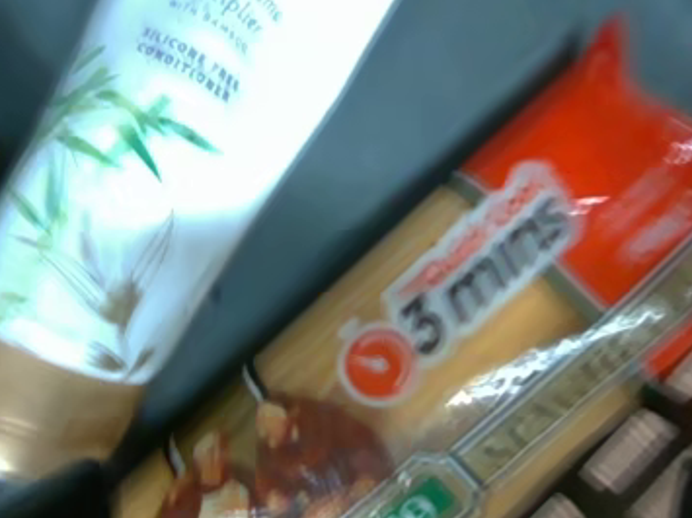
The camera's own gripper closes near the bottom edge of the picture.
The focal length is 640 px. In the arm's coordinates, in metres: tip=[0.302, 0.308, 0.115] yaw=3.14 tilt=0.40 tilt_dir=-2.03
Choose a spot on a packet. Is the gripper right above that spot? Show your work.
Packet: pixel (400, 423)
Where the gripper would land: (332, 380)
Gap right in the picture ≈ 0.016 m
Gap up in the picture ≈ -0.010 m
Picture right, in the arm's axes = (cos(yaw), sin(yaw)) = (cos(3.14), sin(3.14)) = (-1.000, 0.002)
Picture up, in the arm's axes = (-sin(yaw), cos(yaw)) = (-0.002, -1.000)
Move = gap right × picture right + gap up × picture up = 0.016 × (-1.000, 0.002) + (-0.010) × (-0.002, -1.000) = (-0.016, 0.010) m
Goal = tip + move = (0.302, 0.308) + (-0.016, 0.010) = (0.286, 0.318) m
Length of the move = √((-0.016)² + 0.010²) = 0.019 m
Lined up (within 0.02 m)? 0.019 < 0.02, so yes
